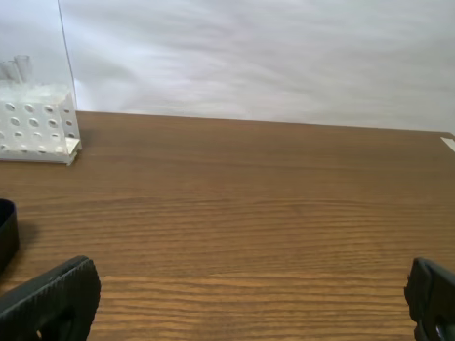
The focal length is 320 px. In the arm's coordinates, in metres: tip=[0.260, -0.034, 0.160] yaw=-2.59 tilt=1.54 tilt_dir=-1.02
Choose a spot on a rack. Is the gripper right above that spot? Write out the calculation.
Rack: pixel (8, 123)
Where the gripper would land: below the image
Offset right in the image ~ -0.298 m
Offset up in the image ~ 0.296 m
Image right, in the arm's axes = (cos(yaw), sin(yaw)) = (cos(-2.59), sin(-2.59)) = (-0.852, -0.524)
Image up, in the arm's axes = (-sin(yaw), cos(yaw)) = (0.524, -0.852)
Move = offset right * image right + offset up * image up = -0.298 * (-0.852, -0.524) + 0.296 * (0.524, -0.852) = (0.409, -0.096) m
Goal = tip + move = (0.260, -0.034) + (0.409, -0.096) = (0.669, -0.130) m
Distance to move = sqrt(0.409**2 + (-0.096)**2) = 0.420 m
Lined up (within 0.02 m)? 0.420 >= 0.02, so no
